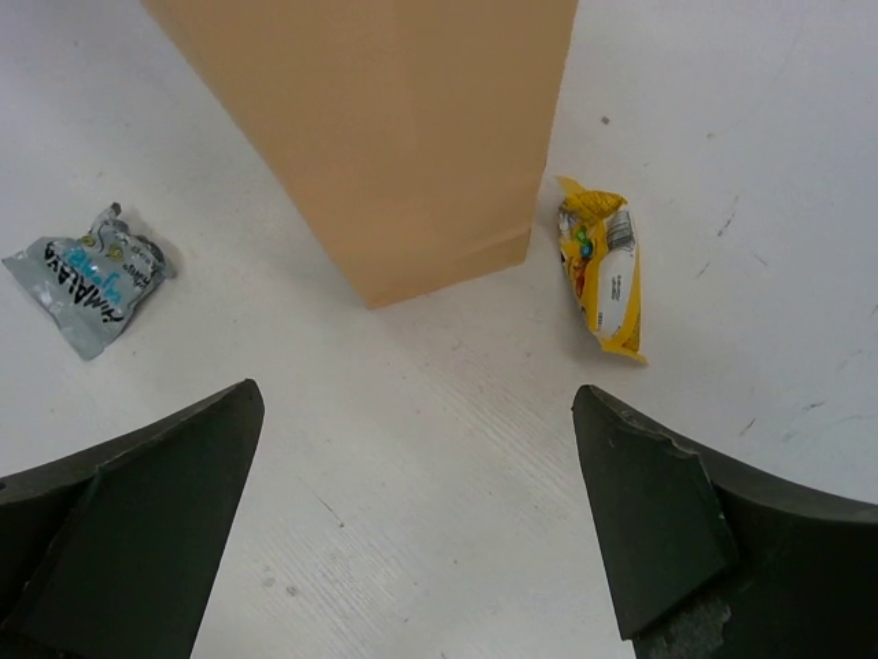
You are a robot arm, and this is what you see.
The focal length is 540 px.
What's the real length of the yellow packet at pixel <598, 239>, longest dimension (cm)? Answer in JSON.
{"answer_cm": 9.7}

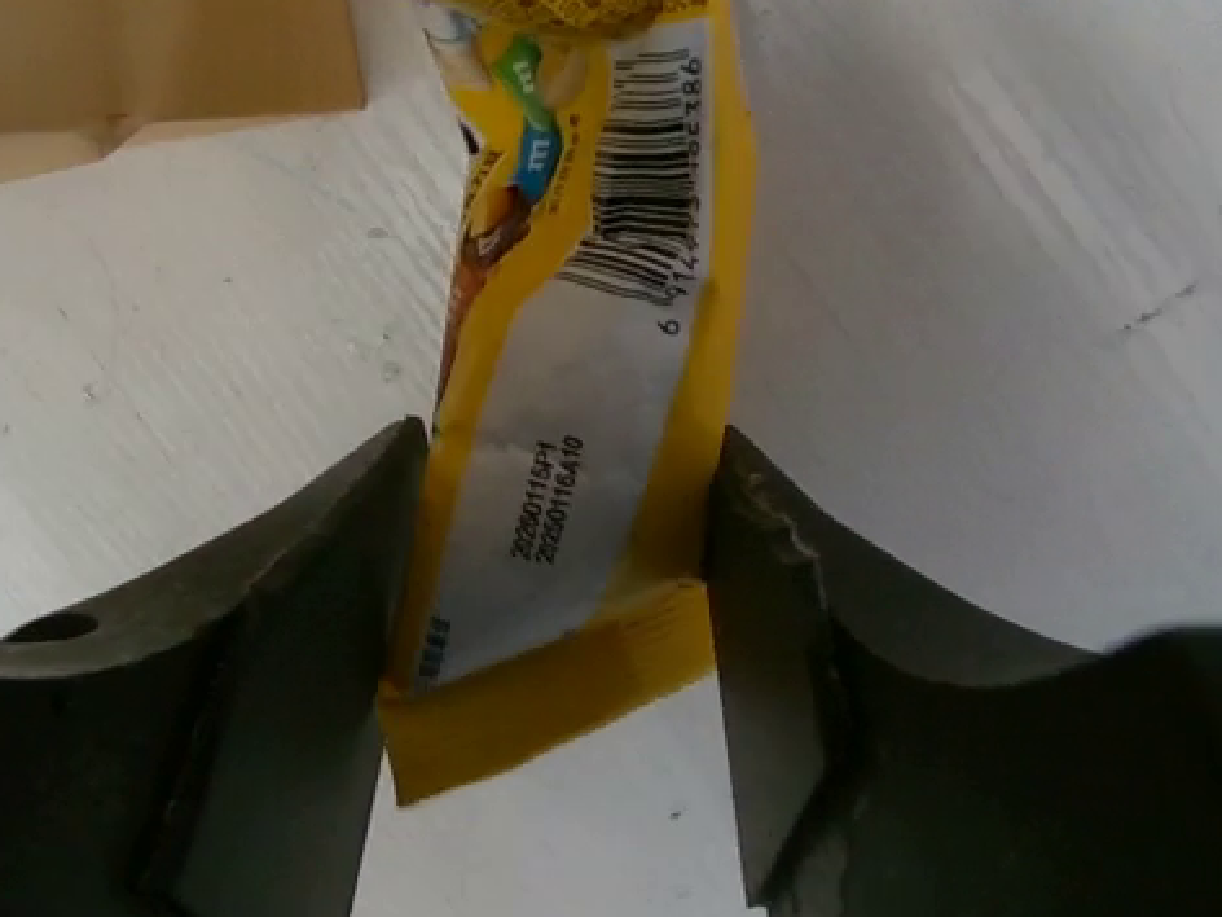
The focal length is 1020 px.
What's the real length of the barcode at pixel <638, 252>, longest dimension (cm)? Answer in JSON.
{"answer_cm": 2.6}

